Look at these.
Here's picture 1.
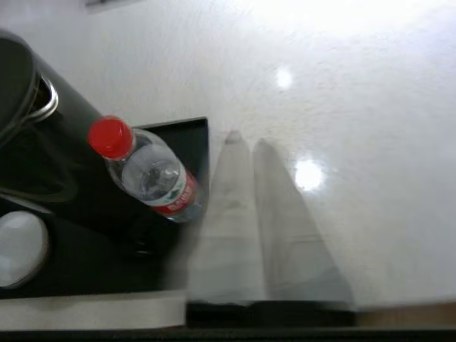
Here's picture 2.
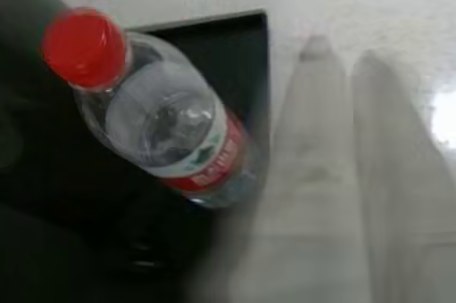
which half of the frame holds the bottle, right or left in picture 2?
left
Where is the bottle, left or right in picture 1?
left
